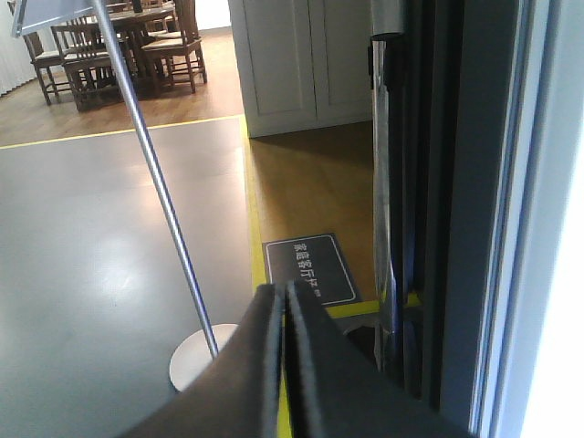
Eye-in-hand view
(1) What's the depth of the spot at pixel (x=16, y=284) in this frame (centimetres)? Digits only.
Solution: 187.7
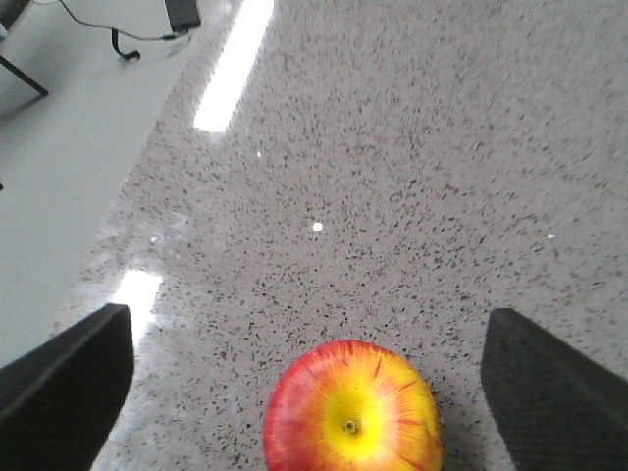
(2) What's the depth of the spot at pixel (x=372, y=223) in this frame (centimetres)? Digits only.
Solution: 29.5
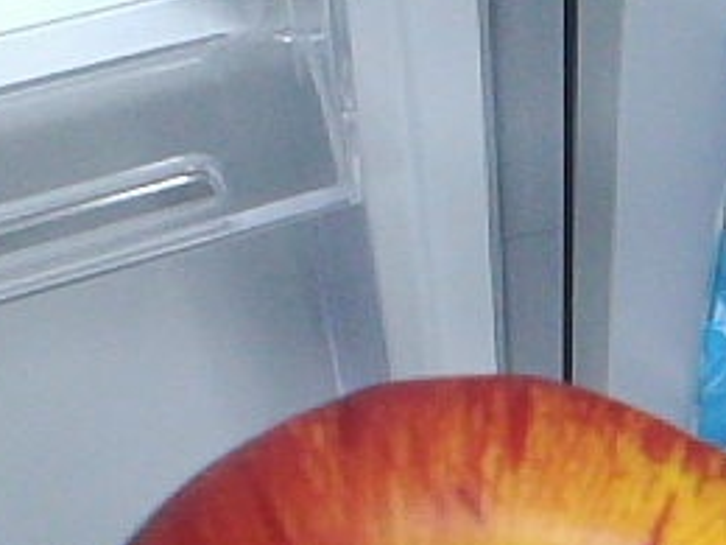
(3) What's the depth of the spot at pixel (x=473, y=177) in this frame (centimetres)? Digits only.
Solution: 35.3
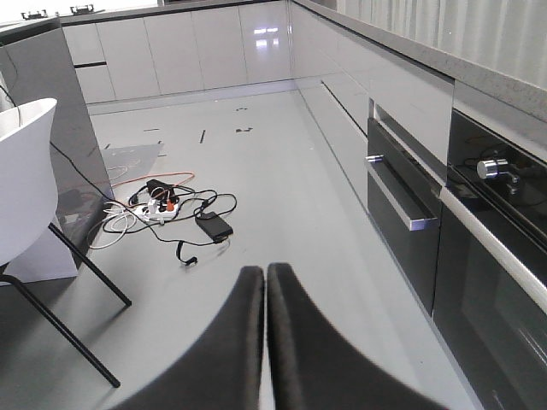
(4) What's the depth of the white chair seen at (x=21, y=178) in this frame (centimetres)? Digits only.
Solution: 97.4
